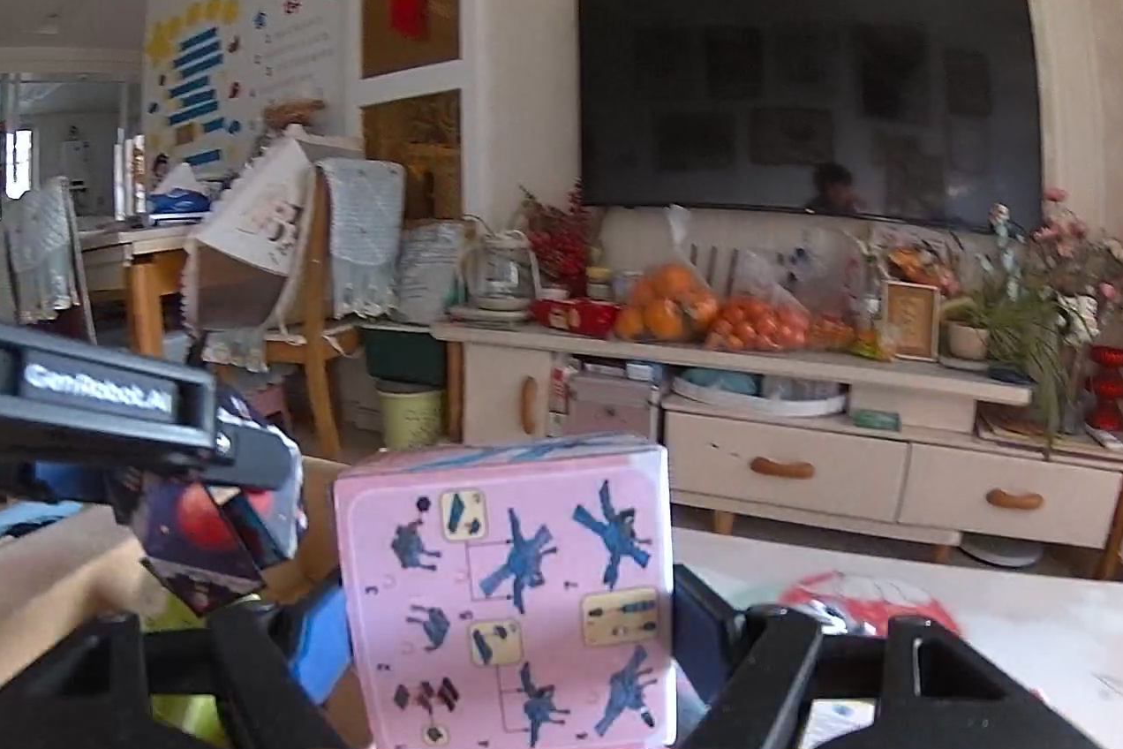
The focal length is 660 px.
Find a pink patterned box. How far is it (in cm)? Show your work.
Location: (508, 580)
Endpoints: (348, 609), (671, 589)
Size in the image = √((671 - 348)² + (609 - 589)²) = 324 px
Real size ≈ 4.9 cm
Depth = focal length × real size / size in the image = 660 × 4.9 / 324 = 10.0 cm
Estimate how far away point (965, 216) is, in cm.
116.6
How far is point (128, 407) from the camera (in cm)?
12.3
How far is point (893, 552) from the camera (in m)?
1.236
